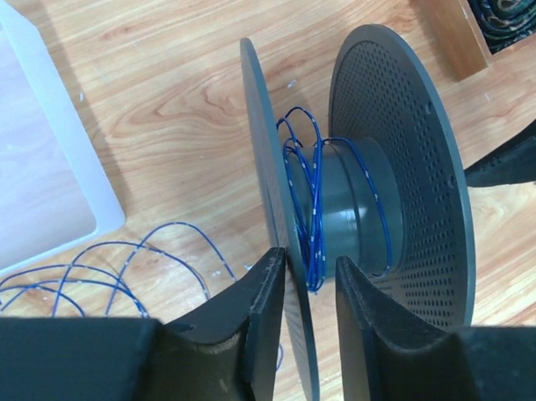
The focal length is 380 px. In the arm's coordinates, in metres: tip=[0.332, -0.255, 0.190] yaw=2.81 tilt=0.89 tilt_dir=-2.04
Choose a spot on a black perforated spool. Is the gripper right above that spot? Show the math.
Black perforated spool: pixel (386, 109)
Spot straight below the gripper: (304, 257)
Error right in the picture ≈ 0.038 m
Error up in the picture ≈ 0.068 m
Picture right, in the arm's axes = (cos(yaw), sin(yaw)) = (cos(2.81), sin(2.81)) = (-0.946, 0.326)
Picture up, in the arm's axes = (-sin(yaw), cos(yaw)) = (-0.326, -0.946)
Move = error right × picture right + error up × picture up = 0.038 × (-0.946, 0.326) + 0.068 × (-0.326, -0.946) = (-0.058, -0.052) m
Goal = tip + move = (0.332, -0.255) + (-0.058, -0.052) = (0.274, -0.307) m
Distance to move = √((-0.058)² + (-0.052)²) = 0.078 m
Lined up (within 0.02 m)? 0.078 ≥ 0.02, so no
